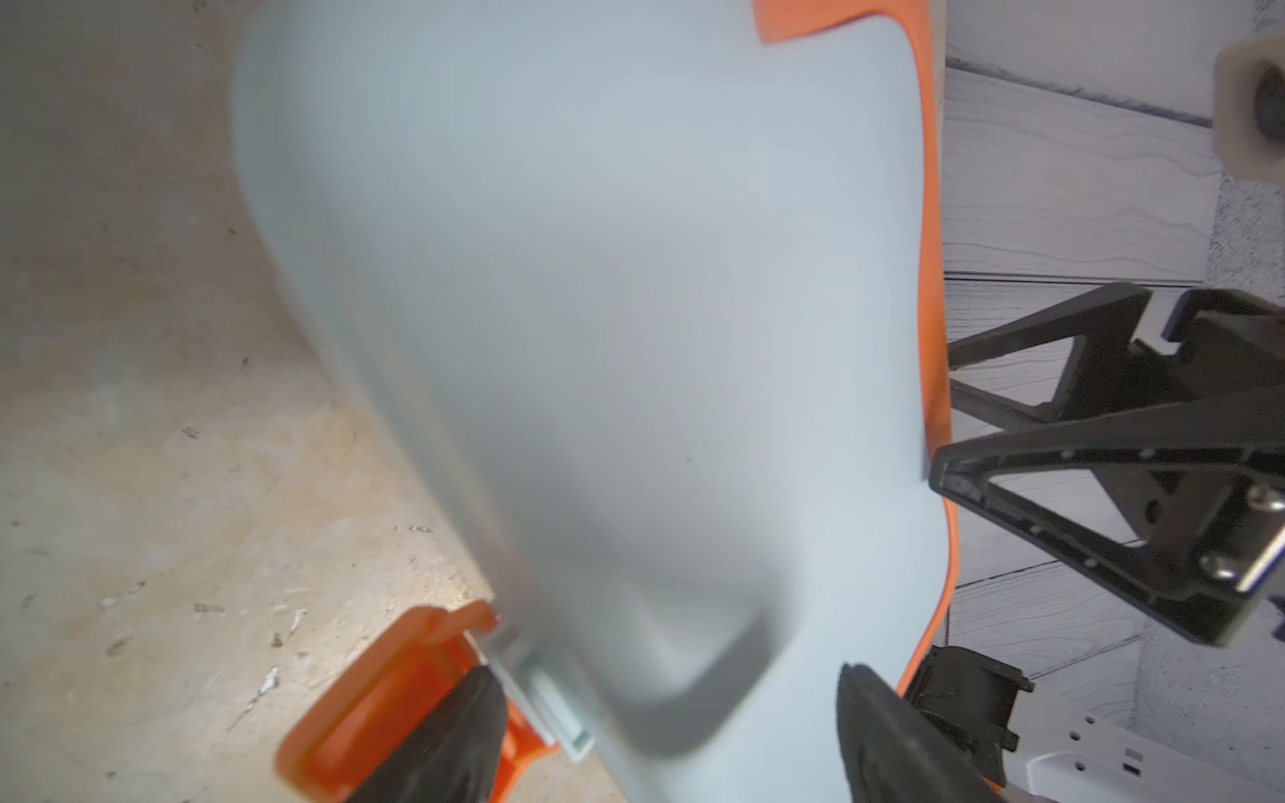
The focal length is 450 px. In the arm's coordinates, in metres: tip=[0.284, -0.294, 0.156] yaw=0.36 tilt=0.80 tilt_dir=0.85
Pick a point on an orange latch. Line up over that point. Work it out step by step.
Orange latch: pixel (327, 740)
Spot straight below the gripper: (438, 507)
Error right in the picture ≈ -0.054 m
Error up in the picture ≈ -0.003 m
Picture right, in the arm's axes = (cos(yaw), sin(yaw)) = (cos(0.36), sin(0.36)) = (0.936, 0.352)
Picture up, in the arm's axes = (-sin(yaw), cos(yaw)) = (-0.352, 0.936)
Move = error right × picture right + error up × picture up = -0.054 × (0.936, 0.352) + (-0.003) × (-0.352, 0.936) = (-0.049, -0.022) m
New position = tip + move = (0.284, -0.294) + (-0.049, -0.022) = (0.235, -0.316) m
Length of the move = √((-0.049)² + (-0.022)²) = 0.054 m
Already lined up (within 0.02 m)? 0.054 ≥ 0.02, so no
